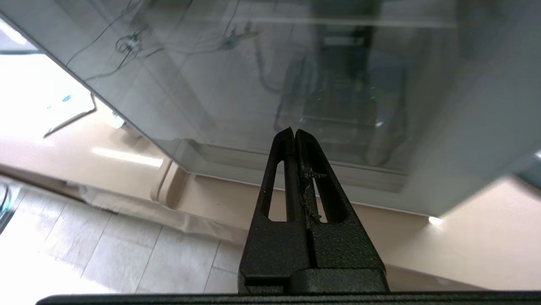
- What is the true 3D distance from pixel column 99, row 148 to pixel column 34, row 94? Answer in a sentence.
- Pixel column 99, row 148 and pixel column 34, row 94 are 30 cm apart.
- From this vantage point, how far off is pixel column 103, row 241? Answer in a sentence.
- Pixel column 103, row 241 sits 146 cm from the camera.
- Looking at this photo, would you say pixel column 99, row 148 is nearer to the camera than pixel column 499, row 282?
- No
- Is pixel column 369, row 190 at a shallower depth than pixel column 117, row 221?
- Yes
- Could you check which is nearer to the camera, pixel column 34, row 94 or pixel column 416, row 218? Answer in a sentence.
- Between pixel column 34, row 94 and pixel column 416, row 218, the one that comes first in depth is pixel column 416, row 218.
